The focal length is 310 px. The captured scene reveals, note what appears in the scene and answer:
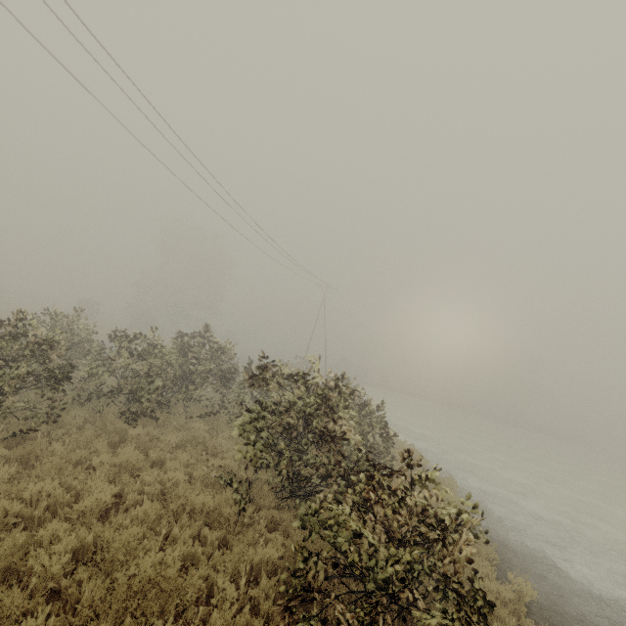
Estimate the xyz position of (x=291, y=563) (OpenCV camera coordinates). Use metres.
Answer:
(-0.39, 4.63, 5.78)

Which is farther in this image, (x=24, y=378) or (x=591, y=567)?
(x=591, y=567)

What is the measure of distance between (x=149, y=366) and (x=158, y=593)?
767 centimetres

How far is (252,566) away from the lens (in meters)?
5.57

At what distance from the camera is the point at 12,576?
412 cm

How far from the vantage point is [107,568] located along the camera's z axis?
4668mm

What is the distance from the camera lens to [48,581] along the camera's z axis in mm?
4352

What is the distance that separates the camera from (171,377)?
37.0ft

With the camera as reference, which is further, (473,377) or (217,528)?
(473,377)

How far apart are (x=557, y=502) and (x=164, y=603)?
19.3 metres

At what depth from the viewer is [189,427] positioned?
36.8ft

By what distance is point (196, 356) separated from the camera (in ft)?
41.6

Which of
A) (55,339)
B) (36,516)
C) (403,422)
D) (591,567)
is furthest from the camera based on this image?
(403,422)

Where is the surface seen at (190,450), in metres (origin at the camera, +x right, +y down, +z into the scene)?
(-3.54, 3.97, 9.03)

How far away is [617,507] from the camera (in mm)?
18688

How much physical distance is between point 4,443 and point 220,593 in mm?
6560

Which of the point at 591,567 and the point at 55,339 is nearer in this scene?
the point at 55,339

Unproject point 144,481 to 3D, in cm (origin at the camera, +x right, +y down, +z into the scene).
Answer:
(-394, 394, 730)

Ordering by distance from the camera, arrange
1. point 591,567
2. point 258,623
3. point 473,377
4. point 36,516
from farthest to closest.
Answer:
1. point 473,377
2. point 591,567
3. point 36,516
4. point 258,623
